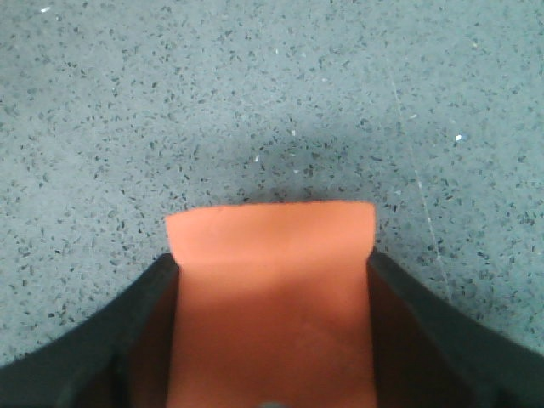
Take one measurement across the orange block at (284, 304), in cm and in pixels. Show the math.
Actual size: about 5.0 cm
Endpoints: (178, 306), (368, 304)
Size in pixels = sqrt((368 - 178)^2 + (306 - 304)^2) = 190 px
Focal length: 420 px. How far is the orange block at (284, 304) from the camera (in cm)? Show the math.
Depth = focal length * actual size / size in pixels = 420 * 5.0 / 190 = 11.1 cm
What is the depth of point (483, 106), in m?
0.194
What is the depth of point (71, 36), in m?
0.192
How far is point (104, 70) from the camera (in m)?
0.188
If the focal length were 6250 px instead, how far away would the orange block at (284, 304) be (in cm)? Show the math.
Depth = focal length * actual size / size in pixels = 6250 * 5.0 / 190 = 164.5 cm
